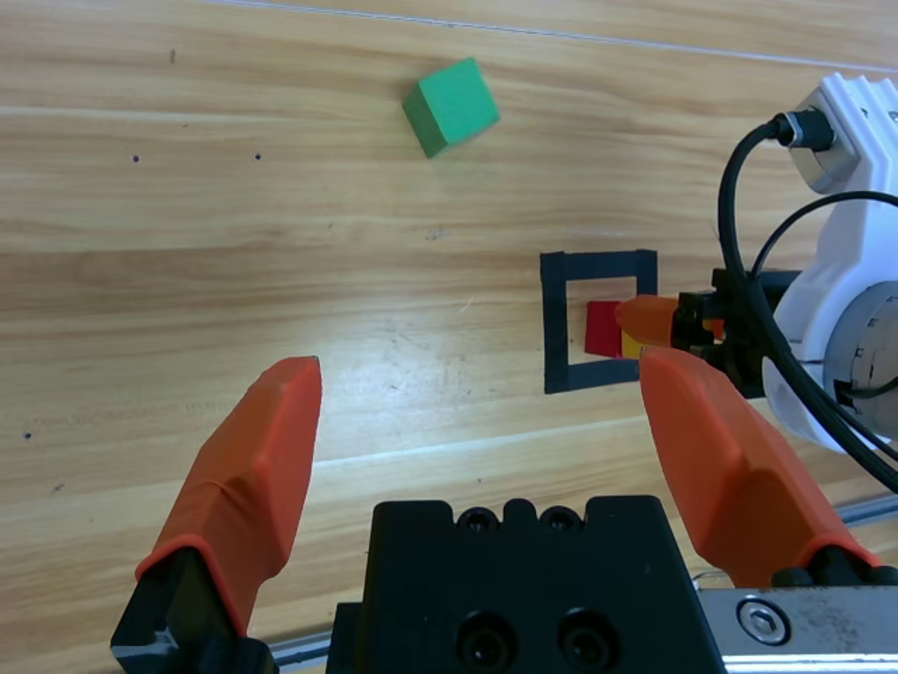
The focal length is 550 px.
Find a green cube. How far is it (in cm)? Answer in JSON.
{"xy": [451, 106], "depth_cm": 32.8}
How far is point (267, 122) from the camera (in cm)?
33.4
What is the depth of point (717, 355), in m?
0.289
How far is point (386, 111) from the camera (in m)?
0.356
